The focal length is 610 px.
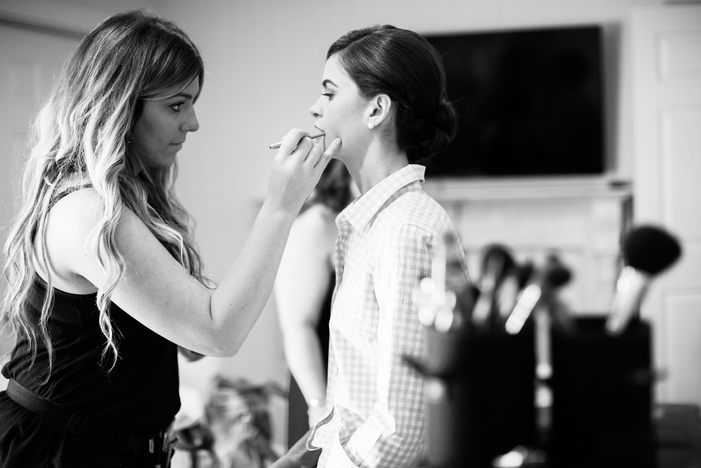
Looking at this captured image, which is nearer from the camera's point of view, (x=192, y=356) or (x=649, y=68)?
(x=192, y=356)

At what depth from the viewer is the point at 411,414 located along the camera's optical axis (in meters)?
0.78

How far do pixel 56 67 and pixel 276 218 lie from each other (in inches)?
102

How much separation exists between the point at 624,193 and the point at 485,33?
1164mm

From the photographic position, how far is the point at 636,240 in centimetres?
48

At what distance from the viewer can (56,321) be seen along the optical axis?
944 millimetres

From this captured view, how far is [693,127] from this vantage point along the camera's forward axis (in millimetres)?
3062

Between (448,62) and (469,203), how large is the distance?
0.81m

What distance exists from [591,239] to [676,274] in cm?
45

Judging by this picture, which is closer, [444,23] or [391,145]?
[391,145]

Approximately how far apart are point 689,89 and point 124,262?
3.09m

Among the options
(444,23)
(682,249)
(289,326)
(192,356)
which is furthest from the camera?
(444,23)

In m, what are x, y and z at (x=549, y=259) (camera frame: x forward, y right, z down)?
(0.49, 0.16, 0.02)

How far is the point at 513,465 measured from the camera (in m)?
0.46

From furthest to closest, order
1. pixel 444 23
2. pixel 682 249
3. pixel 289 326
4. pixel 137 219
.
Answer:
pixel 444 23 → pixel 289 326 → pixel 137 219 → pixel 682 249

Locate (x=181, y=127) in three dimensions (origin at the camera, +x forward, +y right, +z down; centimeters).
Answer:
(106, -29, -18)

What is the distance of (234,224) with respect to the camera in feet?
12.2

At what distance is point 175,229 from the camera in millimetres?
1111

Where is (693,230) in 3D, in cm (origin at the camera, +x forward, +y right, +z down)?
(306, 171, -2)

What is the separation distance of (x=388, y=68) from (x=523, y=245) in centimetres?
260

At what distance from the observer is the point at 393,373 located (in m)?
0.79

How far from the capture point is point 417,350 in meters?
0.81

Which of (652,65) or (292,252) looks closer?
(292,252)
